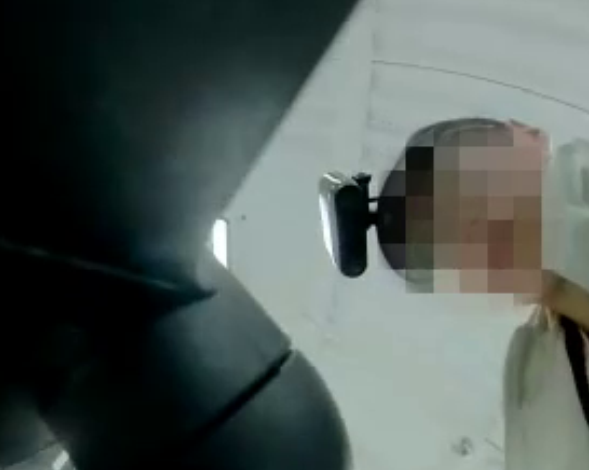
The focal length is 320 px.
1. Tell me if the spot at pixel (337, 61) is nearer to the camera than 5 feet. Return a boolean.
False
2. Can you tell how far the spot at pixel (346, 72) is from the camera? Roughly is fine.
8 feet.
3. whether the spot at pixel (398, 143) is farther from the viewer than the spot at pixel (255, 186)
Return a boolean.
False
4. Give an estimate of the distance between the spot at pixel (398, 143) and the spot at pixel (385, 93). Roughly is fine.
1 foot.
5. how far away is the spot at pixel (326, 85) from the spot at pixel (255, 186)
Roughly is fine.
4 feet.
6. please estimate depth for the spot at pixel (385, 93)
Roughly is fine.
7 feet.
